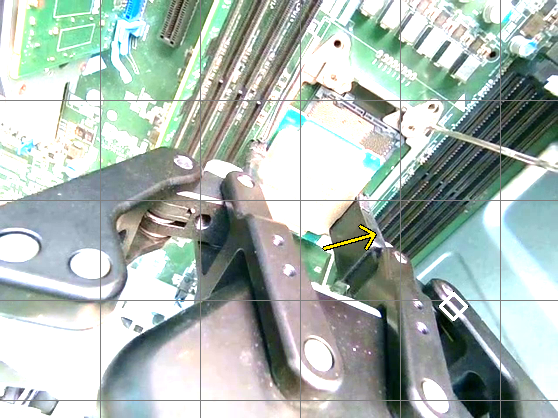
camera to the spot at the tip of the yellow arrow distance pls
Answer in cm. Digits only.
12.9
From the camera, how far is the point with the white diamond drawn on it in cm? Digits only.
10.7
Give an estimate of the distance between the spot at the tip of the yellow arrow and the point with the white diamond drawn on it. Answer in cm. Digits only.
3.6
